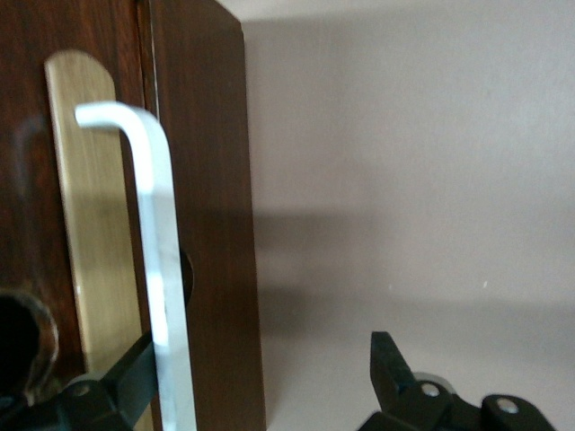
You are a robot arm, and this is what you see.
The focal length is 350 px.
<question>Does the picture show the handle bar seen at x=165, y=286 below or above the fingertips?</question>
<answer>In the picture, the handle bar seen at x=165, y=286 is above the fingertips.</answer>
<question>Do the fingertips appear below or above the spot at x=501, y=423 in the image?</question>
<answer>The fingertips appear above the spot at x=501, y=423 in the image.</answer>
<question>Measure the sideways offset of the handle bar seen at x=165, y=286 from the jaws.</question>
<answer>1.4 in left or so.</answer>
